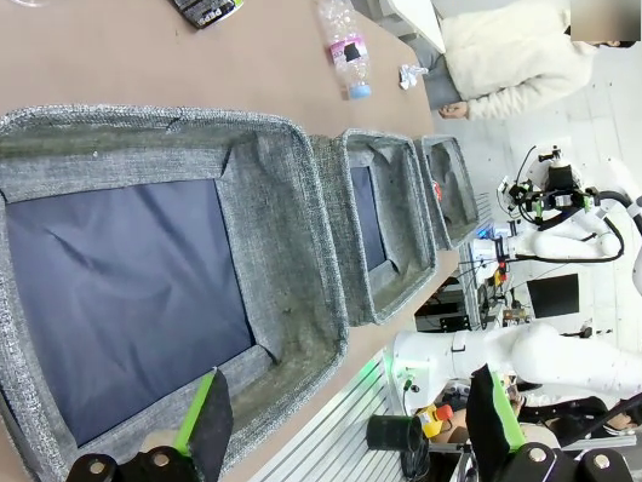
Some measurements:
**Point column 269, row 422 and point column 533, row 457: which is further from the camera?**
point column 269, row 422

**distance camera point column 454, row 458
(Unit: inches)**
46

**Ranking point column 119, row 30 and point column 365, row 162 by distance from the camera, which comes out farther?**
point column 365, row 162

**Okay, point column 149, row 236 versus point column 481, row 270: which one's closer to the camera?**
point column 149, row 236

